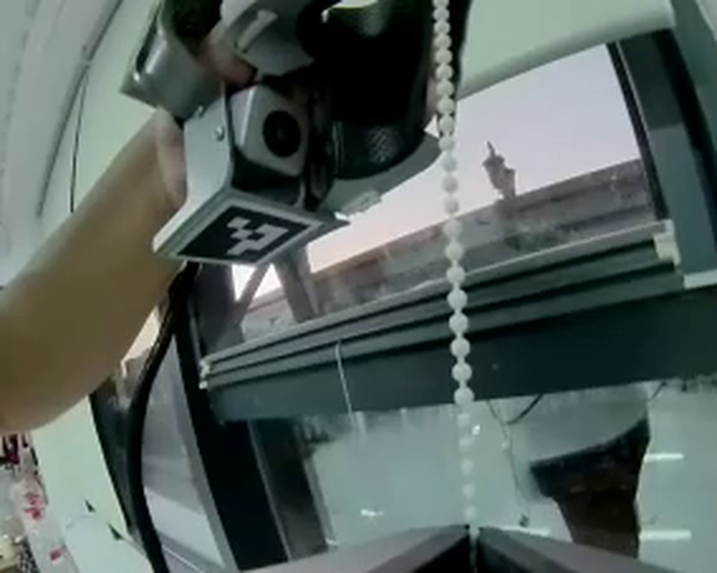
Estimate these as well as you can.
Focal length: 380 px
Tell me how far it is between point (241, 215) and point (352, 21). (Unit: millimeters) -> Just about 94 millimeters.
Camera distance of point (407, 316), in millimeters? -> The depth is 410 millimeters.
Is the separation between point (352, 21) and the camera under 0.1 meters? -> no
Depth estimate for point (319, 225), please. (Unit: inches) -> Somewhere near 7 inches.
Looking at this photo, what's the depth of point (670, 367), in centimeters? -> 23 centimeters from the camera.
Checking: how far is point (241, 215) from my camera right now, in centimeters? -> About 16 centimeters from the camera.
